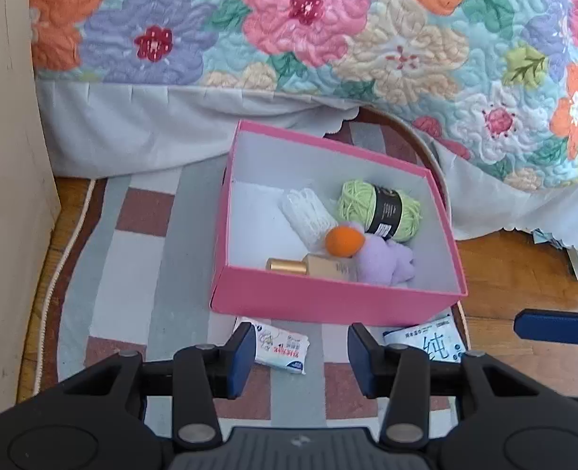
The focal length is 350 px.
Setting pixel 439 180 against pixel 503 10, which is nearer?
pixel 503 10

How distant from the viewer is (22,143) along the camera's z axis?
9.76 inches

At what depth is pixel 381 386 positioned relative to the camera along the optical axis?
0.10 meters

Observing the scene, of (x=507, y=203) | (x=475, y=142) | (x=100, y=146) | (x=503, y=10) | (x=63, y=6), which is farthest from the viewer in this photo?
(x=507, y=203)

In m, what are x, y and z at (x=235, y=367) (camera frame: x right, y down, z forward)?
(-0.017, 0.040, 0.101)

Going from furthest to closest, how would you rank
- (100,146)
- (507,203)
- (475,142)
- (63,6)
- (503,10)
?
(507,203)
(475,142)
(100,146)
(503,10)
(63,6)

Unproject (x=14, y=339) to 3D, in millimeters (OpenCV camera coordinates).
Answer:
(-276, 101, 263)

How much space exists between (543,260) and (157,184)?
842 mm

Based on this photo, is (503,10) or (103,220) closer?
(503,10)

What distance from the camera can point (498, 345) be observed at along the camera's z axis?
0.50m

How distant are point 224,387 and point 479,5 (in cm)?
42.0

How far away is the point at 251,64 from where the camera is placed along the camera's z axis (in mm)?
424

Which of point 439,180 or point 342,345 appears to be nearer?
point 342,345

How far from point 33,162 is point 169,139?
0.646 feet

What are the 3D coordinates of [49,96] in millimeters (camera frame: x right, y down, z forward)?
(-275, -161, 316)

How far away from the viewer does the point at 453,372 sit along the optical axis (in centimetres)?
8.9

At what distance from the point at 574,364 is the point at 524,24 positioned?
687 mm

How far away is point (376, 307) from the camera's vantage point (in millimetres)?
381

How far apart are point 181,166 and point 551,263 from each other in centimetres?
85.2

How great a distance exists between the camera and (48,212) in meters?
0.34

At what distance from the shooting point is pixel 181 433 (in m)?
0.06

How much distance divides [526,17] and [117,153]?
0.52 m

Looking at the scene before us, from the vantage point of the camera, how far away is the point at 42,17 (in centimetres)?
23.5
